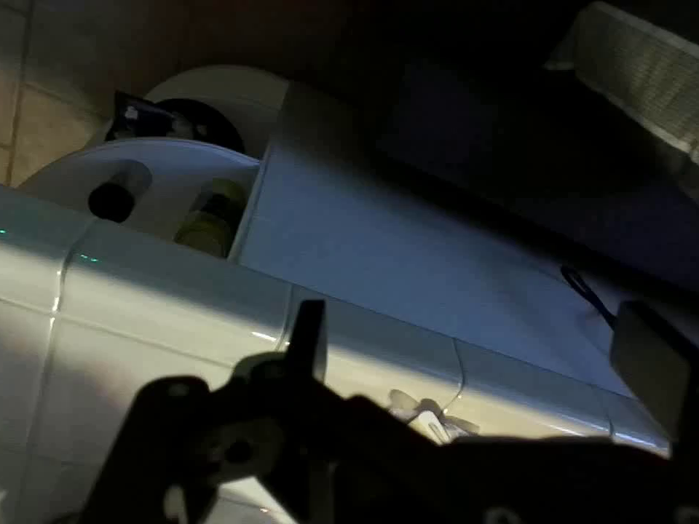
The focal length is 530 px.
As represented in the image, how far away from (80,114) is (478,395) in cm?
110.4

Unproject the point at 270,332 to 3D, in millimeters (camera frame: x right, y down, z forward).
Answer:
(-59, 53, 403)

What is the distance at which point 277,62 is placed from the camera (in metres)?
1.136

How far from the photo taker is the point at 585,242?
727mm

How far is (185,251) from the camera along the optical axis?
1.344 ft

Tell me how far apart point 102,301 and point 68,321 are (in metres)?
0.033

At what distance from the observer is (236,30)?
1108 millimetres

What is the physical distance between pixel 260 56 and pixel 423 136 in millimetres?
612

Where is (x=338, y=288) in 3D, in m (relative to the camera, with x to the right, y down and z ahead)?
(-0.011, 0.026, 0.516)

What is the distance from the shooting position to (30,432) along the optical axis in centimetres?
45.0

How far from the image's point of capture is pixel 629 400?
50.9cm

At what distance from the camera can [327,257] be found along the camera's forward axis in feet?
1.818

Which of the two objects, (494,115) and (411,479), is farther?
(494,115)

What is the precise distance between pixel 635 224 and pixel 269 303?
1.820 ft

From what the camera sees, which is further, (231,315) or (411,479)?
(231,315)

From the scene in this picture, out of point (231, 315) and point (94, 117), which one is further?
point (94, 117)

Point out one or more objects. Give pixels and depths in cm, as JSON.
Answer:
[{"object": "counter", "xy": [95, 364], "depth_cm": 41.5}]

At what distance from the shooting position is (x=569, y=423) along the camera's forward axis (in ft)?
1.493
